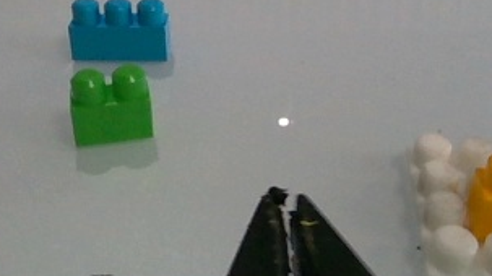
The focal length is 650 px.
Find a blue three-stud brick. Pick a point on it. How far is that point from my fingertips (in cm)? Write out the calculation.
Where the fingertips would meet: at (266, 193), depth ≈ 10.2 cm
Blue three-stud brick: at (114, 34), depth ≈ 62.9 cm
Ahead = object depth − fingertip depth = 62.9 − 10.2 = 52.7 cm
Right of the fingertips ≈ -10.1 cm
Down from the fingertips ≈ -4.3 cm
Straight-line distance = √(ahead² + right² + down²) = √(52.7² + (-10.1)² + (-4.3)²) = 53.8 cm
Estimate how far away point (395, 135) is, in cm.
54.2
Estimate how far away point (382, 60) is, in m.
0.654
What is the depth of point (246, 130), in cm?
54.9
